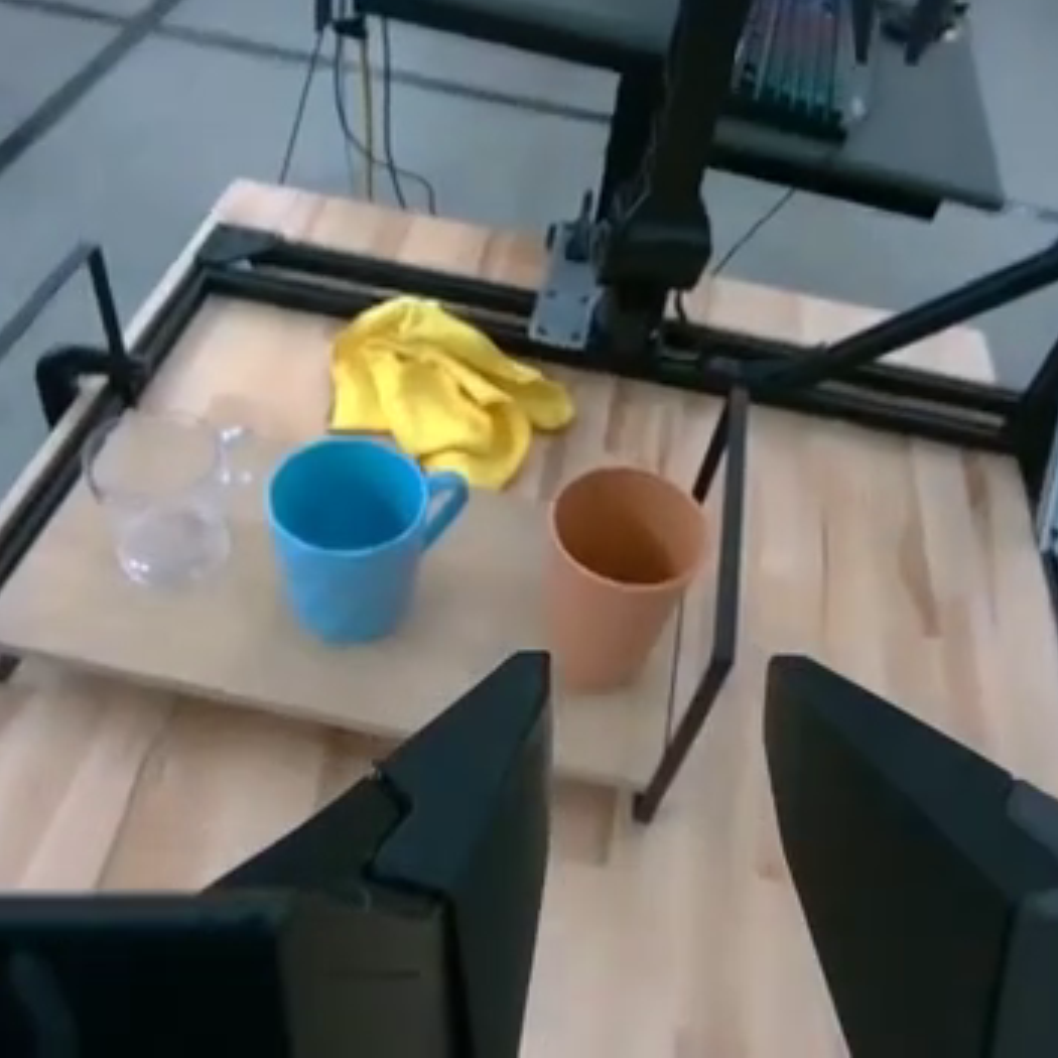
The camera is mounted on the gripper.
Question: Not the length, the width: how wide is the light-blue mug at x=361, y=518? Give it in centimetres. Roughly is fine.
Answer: 9 cm.

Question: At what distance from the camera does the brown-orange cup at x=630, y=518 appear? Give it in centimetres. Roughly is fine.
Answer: 58 cm.

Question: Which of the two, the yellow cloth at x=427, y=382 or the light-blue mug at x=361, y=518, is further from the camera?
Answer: The yellow cloth.

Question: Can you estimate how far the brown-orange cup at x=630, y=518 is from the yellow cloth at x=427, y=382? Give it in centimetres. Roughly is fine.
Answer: 27 cm.

